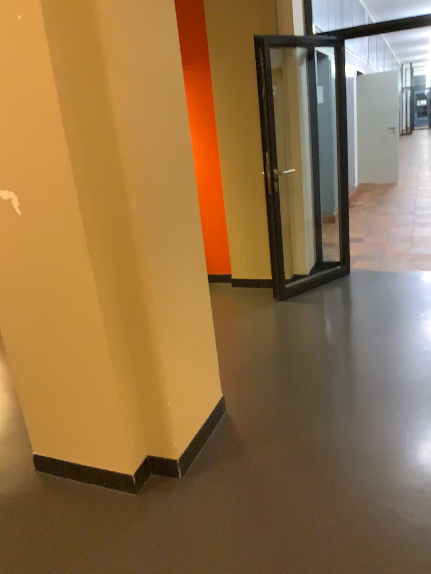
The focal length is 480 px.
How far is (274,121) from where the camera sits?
3.88 metres

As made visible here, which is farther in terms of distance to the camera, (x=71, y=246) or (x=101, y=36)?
(x=71, y=246)

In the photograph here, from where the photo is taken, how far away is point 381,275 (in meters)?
4.35

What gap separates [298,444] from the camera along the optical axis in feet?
7.24

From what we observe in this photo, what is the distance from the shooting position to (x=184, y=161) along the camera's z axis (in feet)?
6.91

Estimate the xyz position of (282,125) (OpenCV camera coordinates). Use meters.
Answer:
(0.56, -1.27, 3.94)

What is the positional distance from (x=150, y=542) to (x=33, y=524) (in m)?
0.51

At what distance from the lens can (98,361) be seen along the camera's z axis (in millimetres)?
1871

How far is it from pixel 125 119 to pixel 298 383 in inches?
68.3

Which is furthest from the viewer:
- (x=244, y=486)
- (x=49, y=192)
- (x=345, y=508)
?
(x=244, y=486)

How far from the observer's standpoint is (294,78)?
386cm

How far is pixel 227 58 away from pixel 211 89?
273 millimetres

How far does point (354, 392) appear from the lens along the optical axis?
256 centimetres

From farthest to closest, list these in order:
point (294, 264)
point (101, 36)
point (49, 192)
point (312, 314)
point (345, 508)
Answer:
point (294, 264)
point (312, 314)
point (345, 508)
point (49, 192)
point (101, 36)

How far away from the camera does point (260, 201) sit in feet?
13.5

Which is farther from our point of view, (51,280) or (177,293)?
(177,293)

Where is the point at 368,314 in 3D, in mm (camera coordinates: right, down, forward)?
(1133, 245, 3545)

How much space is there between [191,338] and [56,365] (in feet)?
1.94

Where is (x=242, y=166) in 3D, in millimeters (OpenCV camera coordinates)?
(238, -981, 4105)

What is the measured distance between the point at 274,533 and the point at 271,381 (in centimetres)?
109

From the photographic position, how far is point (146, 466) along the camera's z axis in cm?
212

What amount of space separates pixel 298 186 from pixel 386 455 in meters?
2.64
